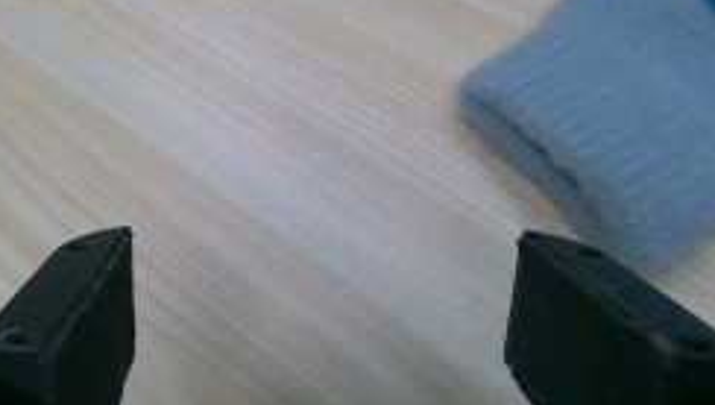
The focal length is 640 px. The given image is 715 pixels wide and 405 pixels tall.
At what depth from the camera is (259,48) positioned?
16.7 centimetres

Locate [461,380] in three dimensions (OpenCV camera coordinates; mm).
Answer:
(20, 35, 128)

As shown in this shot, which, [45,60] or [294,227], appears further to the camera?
[45,60]

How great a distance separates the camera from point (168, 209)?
14.4 cm

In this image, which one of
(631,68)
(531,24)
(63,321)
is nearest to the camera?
(63,321)

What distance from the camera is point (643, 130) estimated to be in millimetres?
138

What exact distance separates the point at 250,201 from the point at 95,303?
7.1 centimetres

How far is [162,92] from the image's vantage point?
160mm

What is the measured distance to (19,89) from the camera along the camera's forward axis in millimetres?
160

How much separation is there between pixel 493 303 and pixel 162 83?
0.319 ft

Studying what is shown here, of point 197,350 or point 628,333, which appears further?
point 197,350

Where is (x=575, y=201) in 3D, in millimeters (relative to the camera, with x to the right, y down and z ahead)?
(44, 0, 140)

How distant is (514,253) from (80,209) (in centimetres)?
9.8

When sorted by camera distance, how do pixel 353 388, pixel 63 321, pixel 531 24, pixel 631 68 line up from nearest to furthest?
pixel 63 321 < pixel 353 388 < pixel 631 68 < pixel 531 24

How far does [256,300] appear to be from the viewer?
13.4cm

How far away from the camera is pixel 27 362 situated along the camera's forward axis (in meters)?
0.059

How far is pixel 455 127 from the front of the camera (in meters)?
0.155

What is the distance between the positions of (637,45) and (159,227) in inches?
4.43

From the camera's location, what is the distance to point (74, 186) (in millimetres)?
146

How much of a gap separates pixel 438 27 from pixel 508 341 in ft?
0.276

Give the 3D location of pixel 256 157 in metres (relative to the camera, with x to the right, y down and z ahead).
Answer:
(-0.025, -0.011, 0.151)

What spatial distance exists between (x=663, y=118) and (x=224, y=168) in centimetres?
9.4

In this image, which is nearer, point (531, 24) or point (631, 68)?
point (631, 68)
